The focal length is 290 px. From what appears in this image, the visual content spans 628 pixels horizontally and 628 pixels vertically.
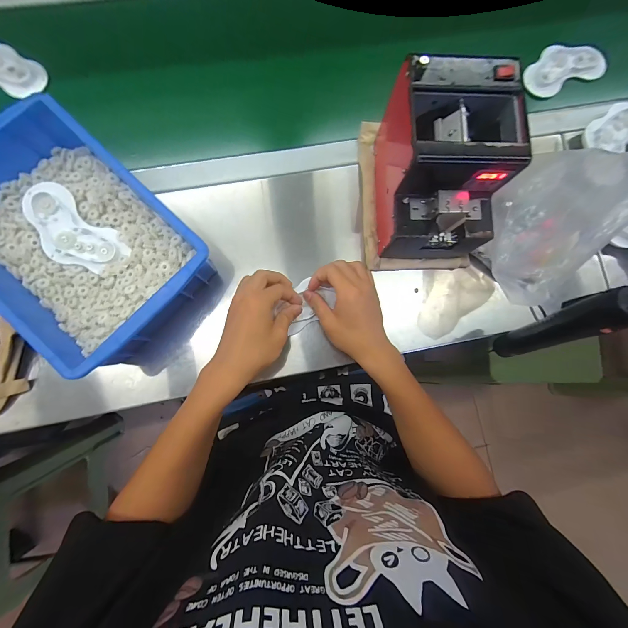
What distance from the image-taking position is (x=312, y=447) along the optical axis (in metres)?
0.368

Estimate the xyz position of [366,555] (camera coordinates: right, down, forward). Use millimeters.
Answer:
(42, 192, 231)

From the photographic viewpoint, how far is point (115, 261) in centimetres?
38.7

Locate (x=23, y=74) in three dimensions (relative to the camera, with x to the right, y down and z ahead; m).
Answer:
(-0.445, -0.367, 0.443)

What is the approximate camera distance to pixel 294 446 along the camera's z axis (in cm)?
34.7

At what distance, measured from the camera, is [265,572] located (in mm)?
205

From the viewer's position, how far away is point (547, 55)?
51.1 centimetres

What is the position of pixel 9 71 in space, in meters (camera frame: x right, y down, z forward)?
(-0.463, -0.369, 0.441)

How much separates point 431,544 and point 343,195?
0.617 metres

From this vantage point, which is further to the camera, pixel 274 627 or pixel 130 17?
pixel 130 17

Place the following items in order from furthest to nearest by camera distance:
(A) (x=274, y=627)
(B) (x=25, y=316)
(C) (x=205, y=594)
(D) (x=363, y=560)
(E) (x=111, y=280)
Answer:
(E) (x=111, y=280)
(B) (x=25, y=316)
(D) (x=363, y=560)
(C) (x=205, y=594)
(A) (x=274, y=627)

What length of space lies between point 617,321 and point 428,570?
28.9cm

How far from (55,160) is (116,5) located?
28.2 centimetres

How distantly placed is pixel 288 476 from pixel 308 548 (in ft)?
0.239

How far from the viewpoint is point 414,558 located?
8.91 inches

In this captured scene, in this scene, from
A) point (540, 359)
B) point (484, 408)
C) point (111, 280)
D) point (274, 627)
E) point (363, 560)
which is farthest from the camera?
point (484, 408)

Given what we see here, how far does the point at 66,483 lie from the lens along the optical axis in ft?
3.974

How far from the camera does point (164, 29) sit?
0.482m

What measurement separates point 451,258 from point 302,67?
46.6 centimetres

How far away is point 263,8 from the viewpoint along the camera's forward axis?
1.623 ft

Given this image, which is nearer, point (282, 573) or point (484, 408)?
point (282, 573)

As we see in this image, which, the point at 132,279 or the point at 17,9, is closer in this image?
the point at 132,279

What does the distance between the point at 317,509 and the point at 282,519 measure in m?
0.048
